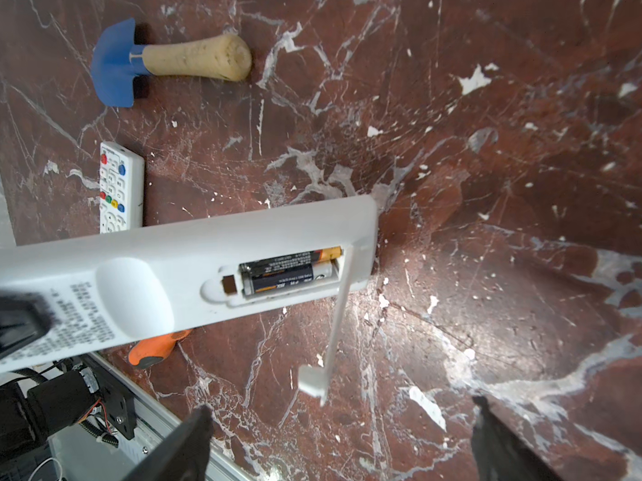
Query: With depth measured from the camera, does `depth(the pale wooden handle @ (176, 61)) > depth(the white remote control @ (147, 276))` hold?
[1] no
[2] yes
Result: [2] yes
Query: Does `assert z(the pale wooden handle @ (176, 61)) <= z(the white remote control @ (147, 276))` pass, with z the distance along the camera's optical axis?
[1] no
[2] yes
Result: [1] no
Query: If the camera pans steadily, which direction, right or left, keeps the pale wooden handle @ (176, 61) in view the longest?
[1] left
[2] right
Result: [1] left
